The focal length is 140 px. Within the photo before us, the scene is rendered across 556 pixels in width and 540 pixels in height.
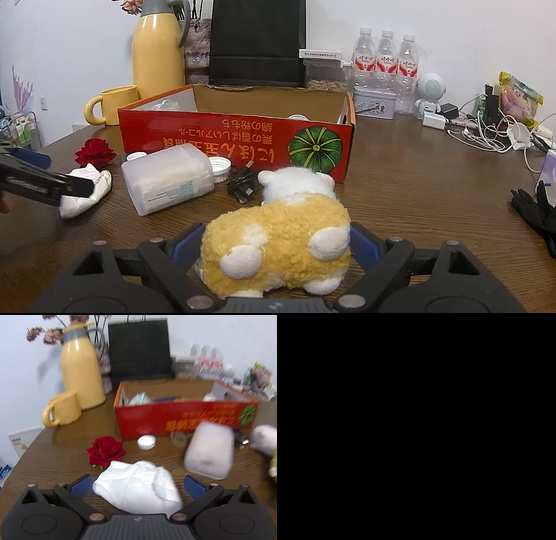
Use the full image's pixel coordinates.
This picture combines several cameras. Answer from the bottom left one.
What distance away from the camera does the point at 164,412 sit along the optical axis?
0.240 metres

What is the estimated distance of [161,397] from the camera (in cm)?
46.0

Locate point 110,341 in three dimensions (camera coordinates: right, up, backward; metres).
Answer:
(-0.117, 0.369, -0.507)

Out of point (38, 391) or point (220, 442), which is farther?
point (38, 391)

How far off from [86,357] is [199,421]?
387 mm

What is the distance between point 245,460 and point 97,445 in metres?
0.251

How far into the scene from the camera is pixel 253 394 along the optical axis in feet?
1.760

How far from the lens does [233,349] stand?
59.5 centimetres

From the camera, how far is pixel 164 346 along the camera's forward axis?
20.26 inches

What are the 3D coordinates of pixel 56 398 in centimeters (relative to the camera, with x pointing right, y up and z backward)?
(-26.3, 9.9, -39.6)

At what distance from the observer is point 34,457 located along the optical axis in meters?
0.251

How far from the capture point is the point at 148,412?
0.778 feet

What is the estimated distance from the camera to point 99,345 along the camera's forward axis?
499 millimetres

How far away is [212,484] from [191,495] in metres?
0.029

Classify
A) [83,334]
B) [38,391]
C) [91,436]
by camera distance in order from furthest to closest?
[38,391] > [83,334] > [91,436]

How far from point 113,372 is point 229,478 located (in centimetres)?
56.6

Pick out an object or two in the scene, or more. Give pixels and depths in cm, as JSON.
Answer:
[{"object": "crumpled white tissue", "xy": [138, 485], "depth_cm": 12.2}]

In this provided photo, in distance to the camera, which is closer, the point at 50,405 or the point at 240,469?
the point at 240,469
